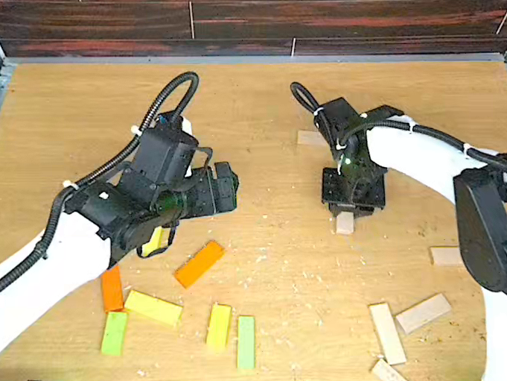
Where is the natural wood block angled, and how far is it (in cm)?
(418, 312), 86.3 cm
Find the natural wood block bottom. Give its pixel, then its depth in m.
(384, 370), 0.805 m
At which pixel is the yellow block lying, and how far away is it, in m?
(148, 306), 0.874 m
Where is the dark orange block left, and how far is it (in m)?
(112, 285), 0.892 m
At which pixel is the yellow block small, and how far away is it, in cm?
(219, 323), 84.8 cm
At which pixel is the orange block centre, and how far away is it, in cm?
(198, 261), 92.6 cm
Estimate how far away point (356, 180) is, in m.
0.823
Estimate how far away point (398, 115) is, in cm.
73.4
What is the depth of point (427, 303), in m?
0.870
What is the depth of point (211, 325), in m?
0.850
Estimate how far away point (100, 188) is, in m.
0.591
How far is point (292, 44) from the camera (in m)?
1.222
